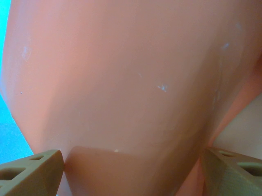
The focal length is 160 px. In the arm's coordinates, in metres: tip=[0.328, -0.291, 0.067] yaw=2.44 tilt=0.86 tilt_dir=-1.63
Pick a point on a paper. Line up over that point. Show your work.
Paper: at (131, 81)
Spot straight below the gripper: (130, 155)
Error right in the picture ≈ 0.006 m
Error up in the picture ≈ 0.042 m
Picture right, in the arm's axes = (cos(yaw), sin(yaw)) = (cos(2.44), sin(2.44)) = (-0.764, 0.645)
Picture up, in the arm's axes = (-sin(yaw), cos(yaw)) = (-0.645, -0.764)
Move = error right × picture right + error up × picture up = 0.006 × (-0.764, 0.645) + 0.042 × (-0.645, -0.764) = (-0.032, -0.028) m
New position = tip + move = (0.328, -0.291) + (-0.032, -0.028) = (0.296, -0.319) m
Distance to move = √((-0.032)² + (-0.028)²) = 0.043 m
Lined up already (within 0.02 m)? 0.043 ≥ 0.02, so no
